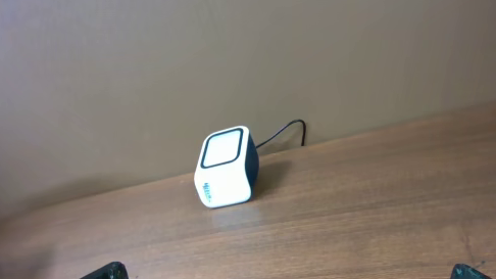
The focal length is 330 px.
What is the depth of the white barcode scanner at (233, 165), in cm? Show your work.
Physical size ≈ 10.6 cm
Edge pixels: (195, 173), (258, 160)
Size in pixels = √((258 − 195)² + (173 − 160)²) = 64 px
Distance = focal length × physical size ÷ size in pixels = 330 × 10.6 ÷ 64 = 54.7 cm
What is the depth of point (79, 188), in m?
0.801
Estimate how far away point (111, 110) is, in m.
0.684
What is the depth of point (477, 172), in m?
0.410
